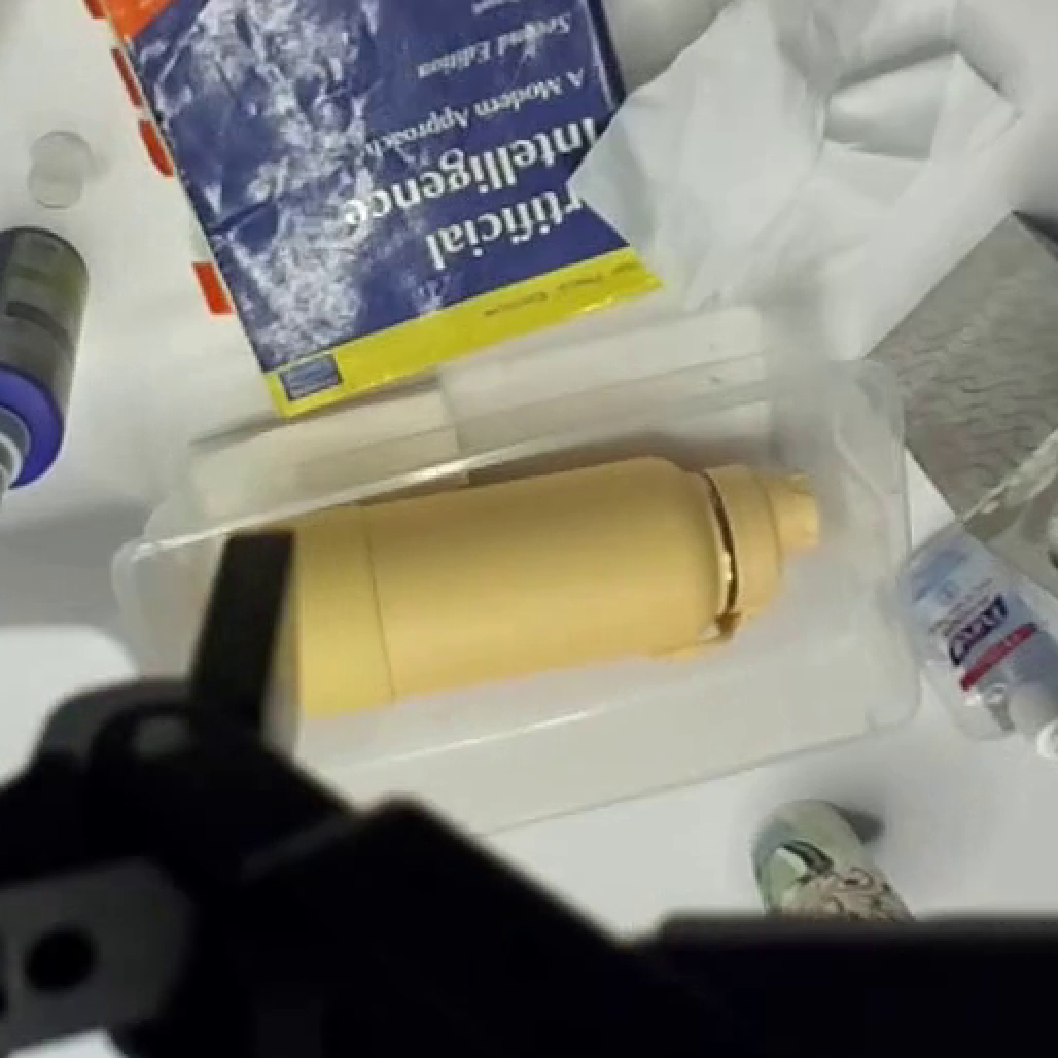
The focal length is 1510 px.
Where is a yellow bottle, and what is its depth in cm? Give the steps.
Position in the image: (544, 573)
Opposite edges: (535, 478), (569, 665)
Size in the image = sqrt((569 - 535)^2 + (665 - 478)^2) = 190 px
Physical size ≈ 8.8 cm
Depth = focal length * physical size / size in the image = 1510 * 8.8 / 190 = 69.9 cm
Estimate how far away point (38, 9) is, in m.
0.611
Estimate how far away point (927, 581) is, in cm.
76.9
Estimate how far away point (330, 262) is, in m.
0.638
